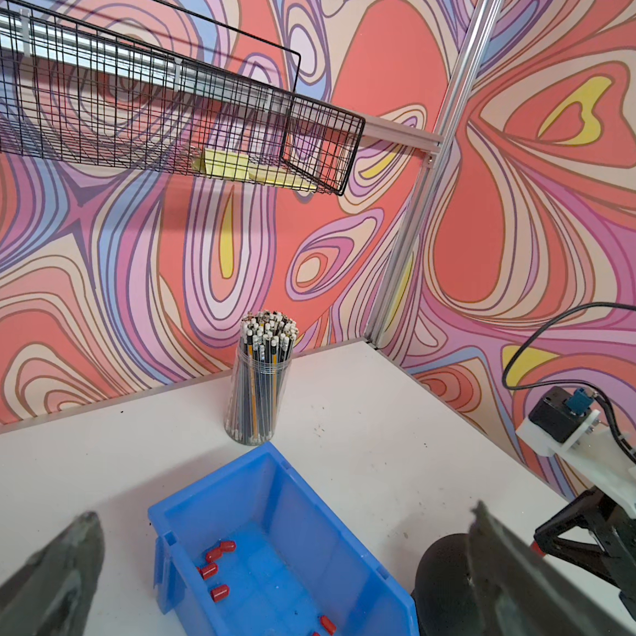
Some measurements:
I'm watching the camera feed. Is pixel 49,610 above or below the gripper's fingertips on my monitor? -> Pixel 49,610 appears below the gripper's fingertips in the image.
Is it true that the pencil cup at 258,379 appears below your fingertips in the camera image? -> No.
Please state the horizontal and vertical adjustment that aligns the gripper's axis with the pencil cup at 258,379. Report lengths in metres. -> It's 0.031m to the left and 0.211m down.
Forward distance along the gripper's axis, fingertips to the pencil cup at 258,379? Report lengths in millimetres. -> Something like 370mm.
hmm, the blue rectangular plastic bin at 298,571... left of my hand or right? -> Right!
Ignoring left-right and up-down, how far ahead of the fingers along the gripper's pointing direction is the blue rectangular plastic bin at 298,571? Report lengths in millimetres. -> 199mm from the fingertips.
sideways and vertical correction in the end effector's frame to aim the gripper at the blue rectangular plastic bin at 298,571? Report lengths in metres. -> Shift 0.021m to the right and 0.347m down.
